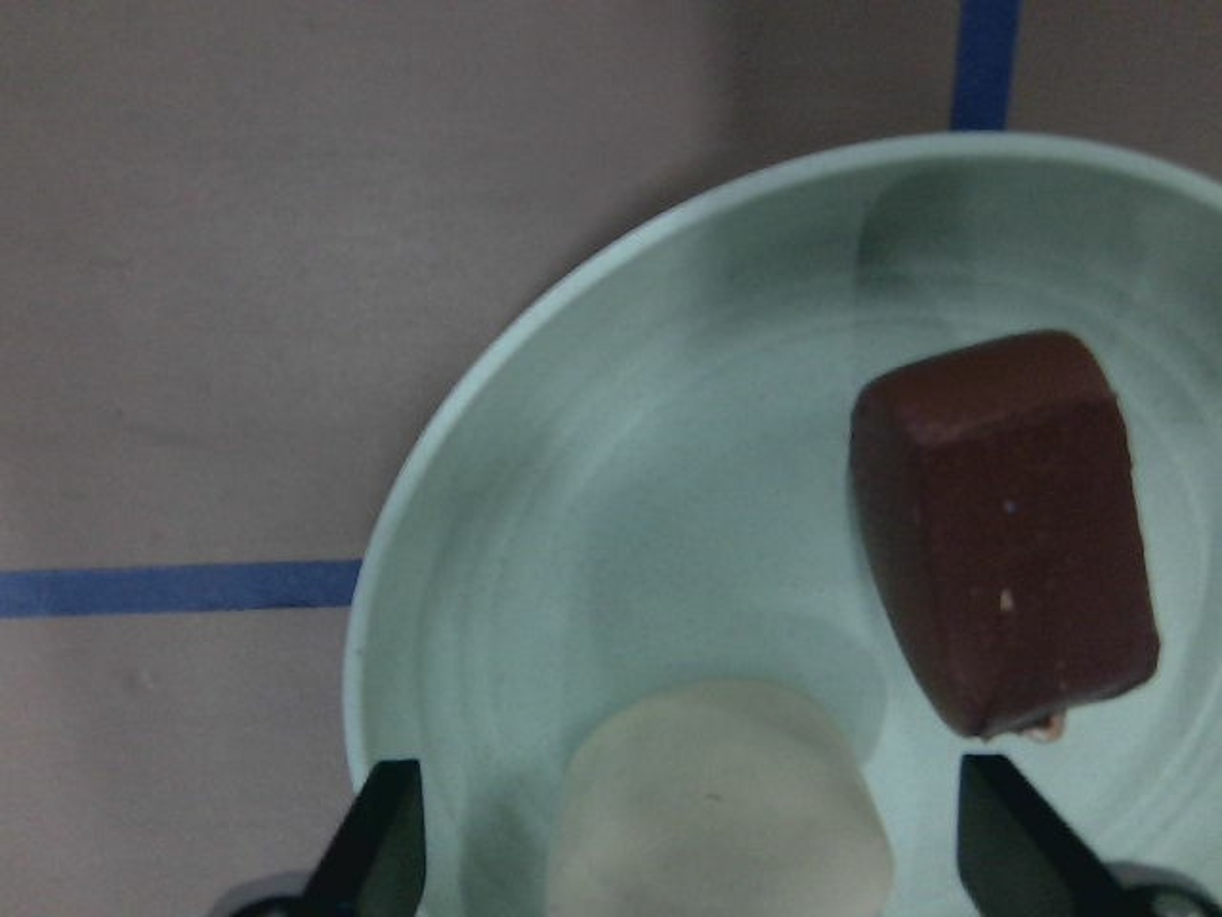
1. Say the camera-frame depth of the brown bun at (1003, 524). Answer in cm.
Approx. 12.5 cm
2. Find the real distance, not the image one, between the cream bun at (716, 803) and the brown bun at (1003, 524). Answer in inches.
Approx. 2.5 in
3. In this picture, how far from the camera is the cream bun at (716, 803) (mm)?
Approx. 145 mm
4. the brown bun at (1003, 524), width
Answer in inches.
Approx. 1.6 in
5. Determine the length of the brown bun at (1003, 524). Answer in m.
Approx. 0.061 m
